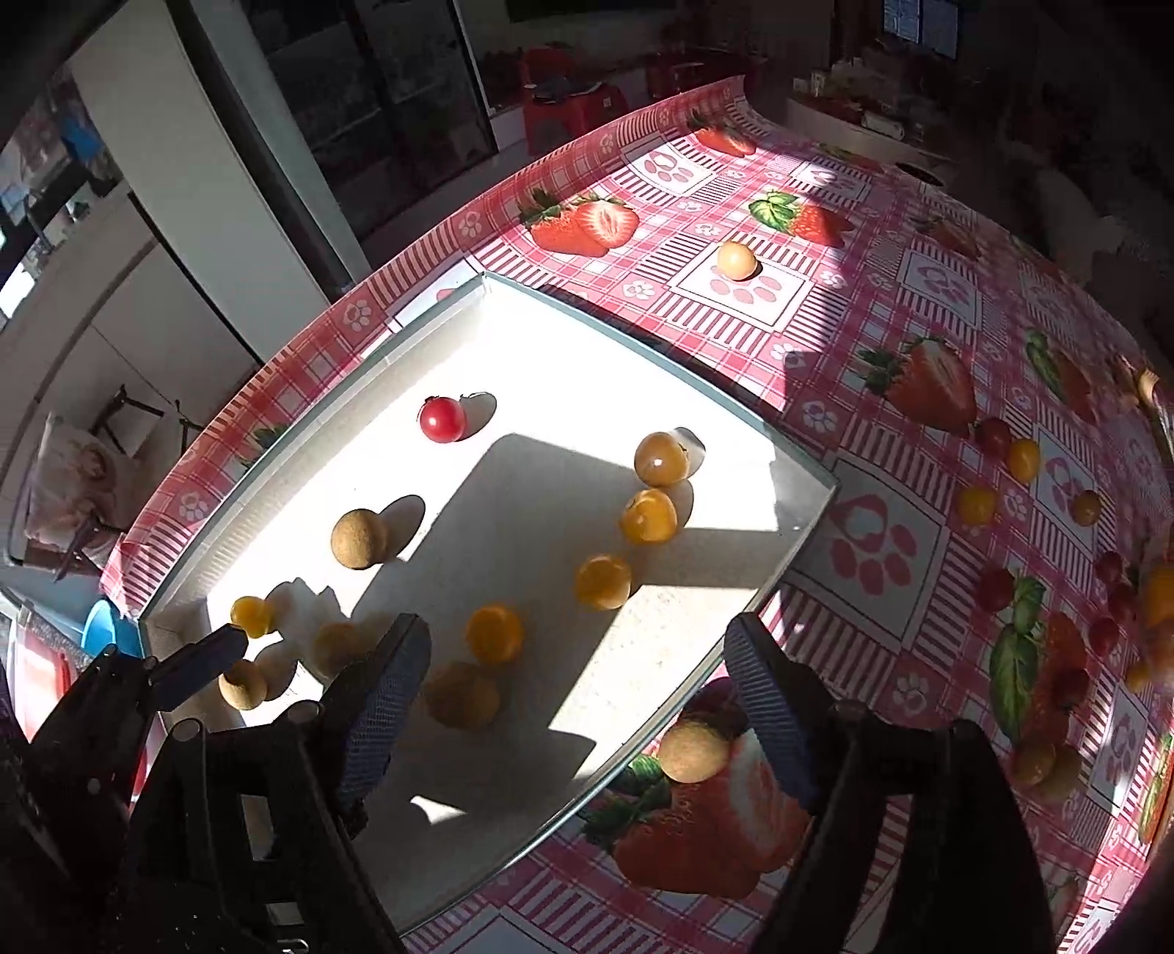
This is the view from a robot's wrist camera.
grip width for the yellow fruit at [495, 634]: 2.1 centimeters
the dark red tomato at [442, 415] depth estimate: 19.7 centimeters
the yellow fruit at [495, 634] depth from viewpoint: 15.1 centimeters
